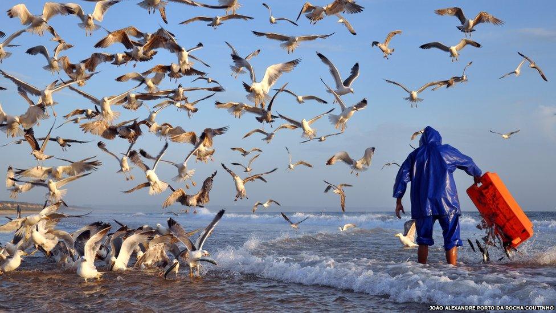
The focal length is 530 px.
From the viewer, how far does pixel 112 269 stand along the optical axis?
9109 millimetres

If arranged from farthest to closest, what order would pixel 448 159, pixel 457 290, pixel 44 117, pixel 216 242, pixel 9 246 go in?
pixel 216 242 → pixel 44 117 → pixel 9 246 → pixel 448 159 → pixel 457 290

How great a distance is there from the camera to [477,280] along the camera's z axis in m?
6.71

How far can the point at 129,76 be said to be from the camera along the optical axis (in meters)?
12.2

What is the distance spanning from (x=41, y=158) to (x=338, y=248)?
261 inches

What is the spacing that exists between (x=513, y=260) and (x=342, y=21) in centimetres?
615

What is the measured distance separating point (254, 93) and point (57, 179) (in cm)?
480

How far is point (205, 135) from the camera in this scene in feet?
34.7

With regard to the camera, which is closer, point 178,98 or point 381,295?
point 381,295

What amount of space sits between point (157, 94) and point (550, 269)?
816 cm

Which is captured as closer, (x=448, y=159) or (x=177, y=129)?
(x=448, y=159)

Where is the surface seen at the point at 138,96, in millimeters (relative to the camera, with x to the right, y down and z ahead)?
(-3022, -1298, 11570)

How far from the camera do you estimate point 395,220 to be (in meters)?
30.9

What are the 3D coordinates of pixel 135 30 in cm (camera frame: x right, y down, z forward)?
(-308, -272, 1151)

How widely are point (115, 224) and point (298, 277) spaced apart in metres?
15.6

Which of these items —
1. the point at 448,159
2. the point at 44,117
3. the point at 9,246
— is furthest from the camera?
the point at 44,117

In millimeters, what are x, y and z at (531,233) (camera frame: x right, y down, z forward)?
(3917, 1190, 8250)

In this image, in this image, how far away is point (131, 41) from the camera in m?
11.3

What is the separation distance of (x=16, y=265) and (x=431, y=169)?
7132 mm

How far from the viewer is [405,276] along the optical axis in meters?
7.07

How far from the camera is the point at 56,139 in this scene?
11664 mm

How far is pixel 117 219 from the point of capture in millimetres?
33281

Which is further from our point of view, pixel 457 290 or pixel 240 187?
pixel 240 187
